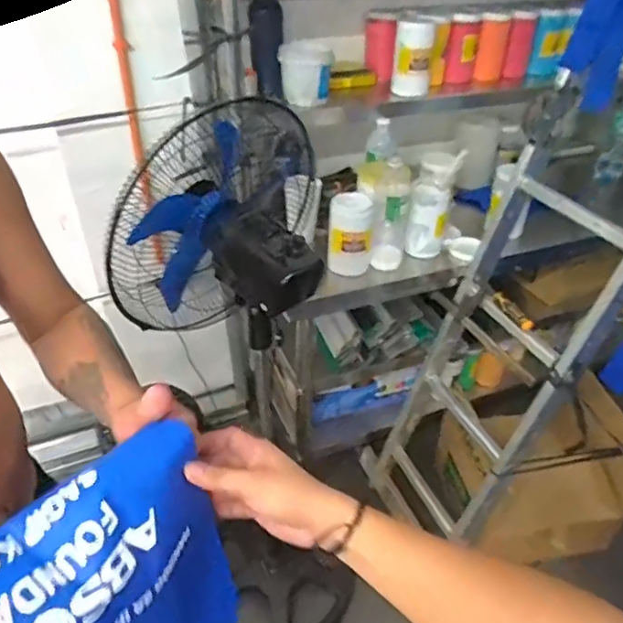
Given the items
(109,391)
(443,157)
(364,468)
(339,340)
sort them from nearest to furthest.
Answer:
1. (109,391)
2. (443,157)
3. (339,340)
4. (364,468)

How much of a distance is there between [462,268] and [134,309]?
0.862 metres

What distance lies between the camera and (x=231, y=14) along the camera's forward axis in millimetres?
1122

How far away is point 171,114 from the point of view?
1.289m

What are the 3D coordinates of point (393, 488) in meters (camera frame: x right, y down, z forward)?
(0.251, 0.538, 1.665)

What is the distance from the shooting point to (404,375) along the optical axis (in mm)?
1700

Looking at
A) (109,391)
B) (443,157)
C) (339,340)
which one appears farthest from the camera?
(339,340)

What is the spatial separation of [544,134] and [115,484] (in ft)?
3.575

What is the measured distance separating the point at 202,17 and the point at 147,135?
296 millimetres

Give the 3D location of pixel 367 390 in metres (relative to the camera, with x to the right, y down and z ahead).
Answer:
(0.177, 0.249, 1.735)

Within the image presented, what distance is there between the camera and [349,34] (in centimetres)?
158.4

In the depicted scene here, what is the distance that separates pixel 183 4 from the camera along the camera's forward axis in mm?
1143

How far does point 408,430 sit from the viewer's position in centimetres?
160.8

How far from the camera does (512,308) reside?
1242 millimetres

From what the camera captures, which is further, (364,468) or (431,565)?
(364,468)

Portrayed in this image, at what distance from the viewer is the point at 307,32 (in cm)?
161.5

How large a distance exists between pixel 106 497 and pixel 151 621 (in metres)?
0.122

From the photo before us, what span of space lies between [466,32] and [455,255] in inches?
22.79

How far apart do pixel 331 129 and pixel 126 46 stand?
691mm

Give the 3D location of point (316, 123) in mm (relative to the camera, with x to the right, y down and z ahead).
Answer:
(17, -594, 1740)

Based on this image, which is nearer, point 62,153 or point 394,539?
point 394,539

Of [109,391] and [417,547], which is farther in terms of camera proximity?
[109,391]

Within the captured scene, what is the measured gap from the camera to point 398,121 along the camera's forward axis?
187.2 cm
